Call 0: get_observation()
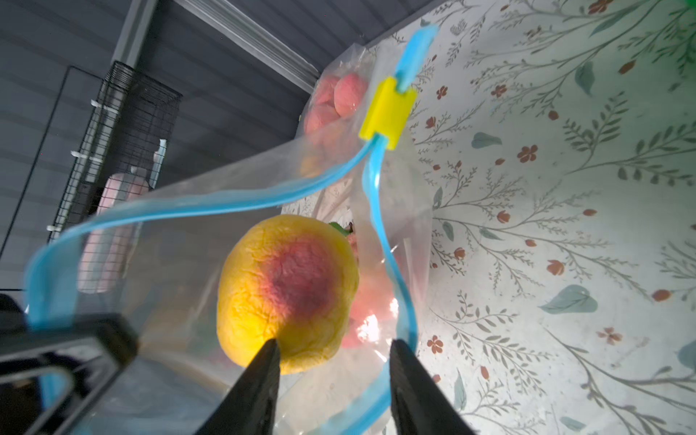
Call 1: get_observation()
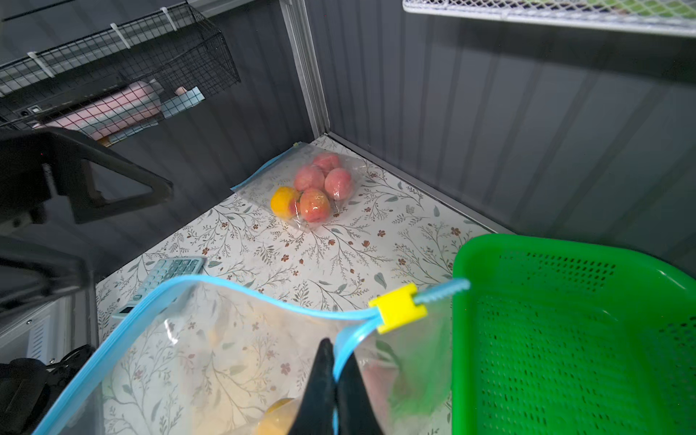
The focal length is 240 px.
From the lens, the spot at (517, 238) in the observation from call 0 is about 223 mm away.
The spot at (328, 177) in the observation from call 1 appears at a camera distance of 563 mm.
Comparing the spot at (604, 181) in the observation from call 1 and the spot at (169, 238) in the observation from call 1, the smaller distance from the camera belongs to the spot at (604, 181) in the observation from call 1.
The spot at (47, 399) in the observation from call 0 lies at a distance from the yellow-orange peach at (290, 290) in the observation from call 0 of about 70 mm.
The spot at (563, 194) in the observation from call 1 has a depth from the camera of 369 mm.
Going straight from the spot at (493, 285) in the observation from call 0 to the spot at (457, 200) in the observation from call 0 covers 91 mm.
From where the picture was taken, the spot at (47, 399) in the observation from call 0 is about 65 mm away.
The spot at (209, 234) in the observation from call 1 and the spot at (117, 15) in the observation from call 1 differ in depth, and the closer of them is the spot at (117, 15) in the observation from call 1.
